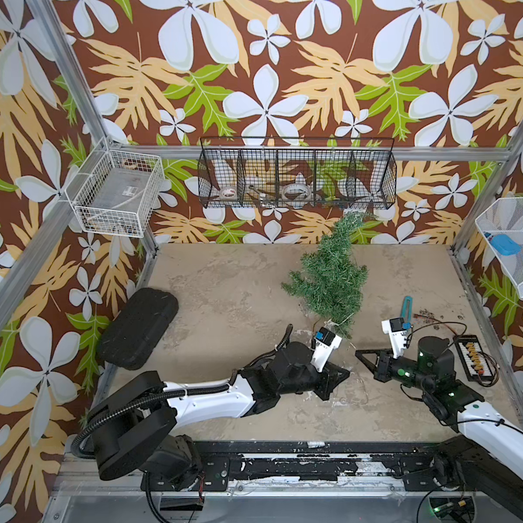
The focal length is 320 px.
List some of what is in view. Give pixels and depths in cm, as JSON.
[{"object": "small green christmas tree", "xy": [330, 280], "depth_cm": 79.0}, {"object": "blue object in basket", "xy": [506, 245], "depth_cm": 87.4}, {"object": "black zipper case", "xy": [141, 319], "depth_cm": 95.6}, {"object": "black terminal board", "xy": [473, 358], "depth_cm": 92.8}, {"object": "black wire basket", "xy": [288, 172], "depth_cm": 98.7}]
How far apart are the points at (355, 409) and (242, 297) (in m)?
0.50
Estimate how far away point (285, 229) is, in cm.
121.3
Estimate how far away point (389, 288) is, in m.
1.12
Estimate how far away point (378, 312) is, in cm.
105.2
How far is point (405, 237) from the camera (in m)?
1.25
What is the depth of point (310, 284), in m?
0.84
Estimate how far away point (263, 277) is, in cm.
115.2
